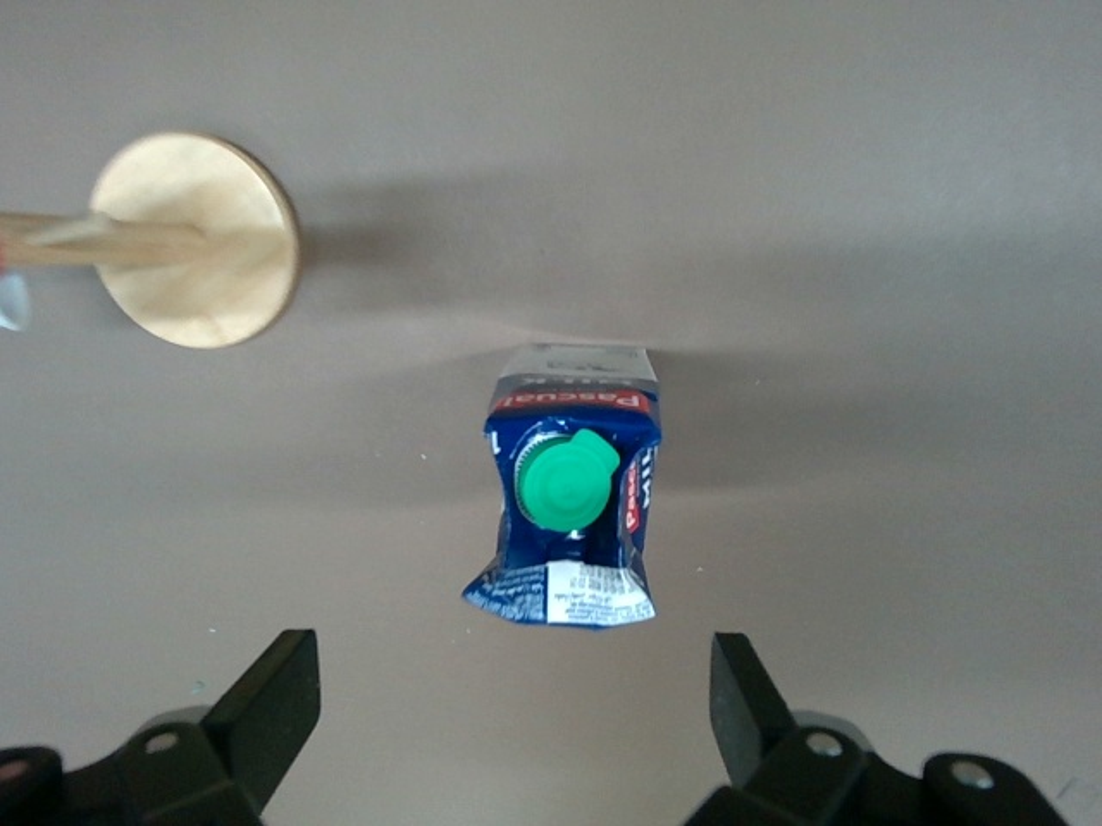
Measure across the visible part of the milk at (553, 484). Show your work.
True size ≈ 5.5 cm
Opposite edges: (501, 482), (652, 488)
Size in pixels = √((652 - 501)² + (488 - 482)²) = 151 px
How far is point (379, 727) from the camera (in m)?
0.486
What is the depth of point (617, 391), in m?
0.255
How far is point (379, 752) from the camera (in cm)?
49.2
